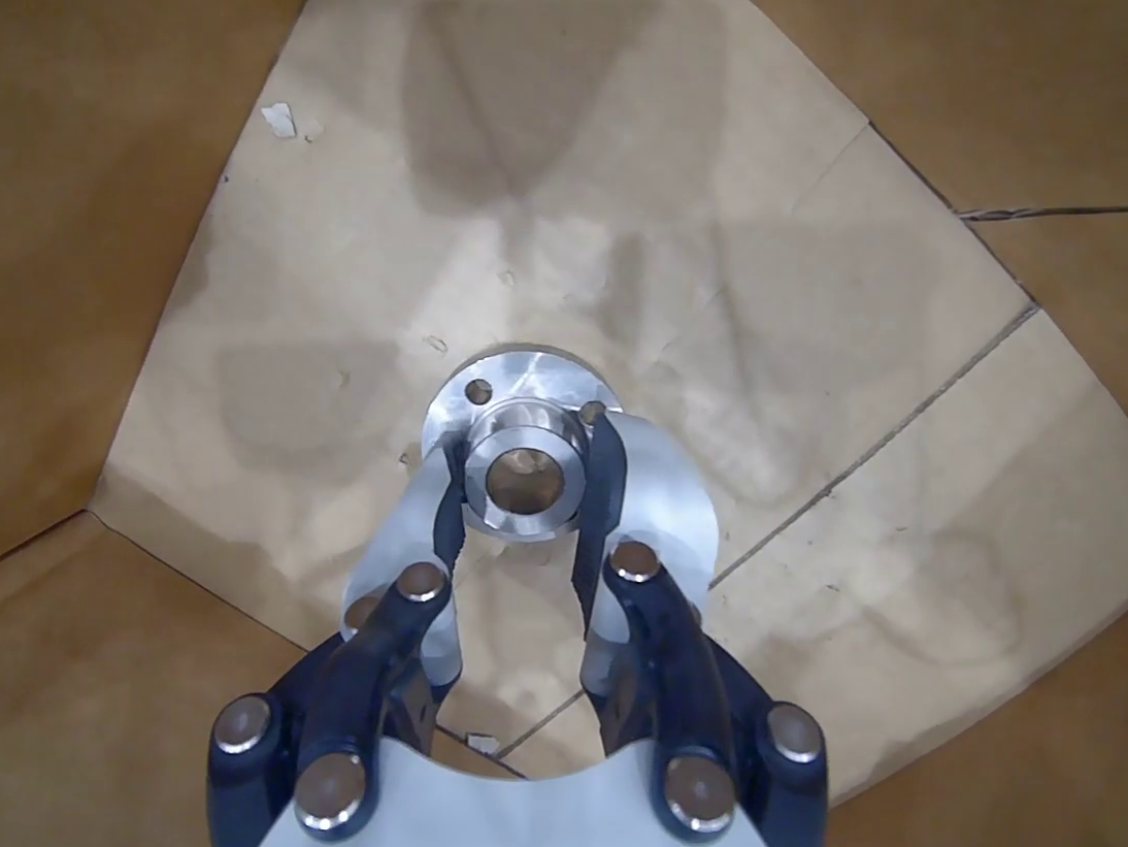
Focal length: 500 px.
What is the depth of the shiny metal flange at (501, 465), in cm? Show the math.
True size ~ 5.2 cm
Edges: (477, 528), (547, 350)
Apparent size = sqrt((547 - 477)**2 + (528 - 350)**2) = 191 px
Depth = focal length * true size / apparent size = 500 * 5.2 / 191 = 13.6 cm
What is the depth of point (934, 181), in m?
0.115
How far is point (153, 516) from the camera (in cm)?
15.7
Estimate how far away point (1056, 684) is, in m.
0.158
